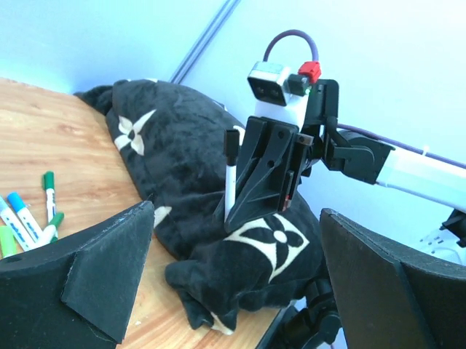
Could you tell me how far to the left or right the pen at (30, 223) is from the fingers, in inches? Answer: 10.4 inches to the left.
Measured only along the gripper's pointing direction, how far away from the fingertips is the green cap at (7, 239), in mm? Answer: 64 millimeters forward.
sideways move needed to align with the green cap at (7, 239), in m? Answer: Just about 0.264 meters to the left.
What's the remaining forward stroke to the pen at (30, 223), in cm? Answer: Roughly 9.6 centimeters ahead of the tips.
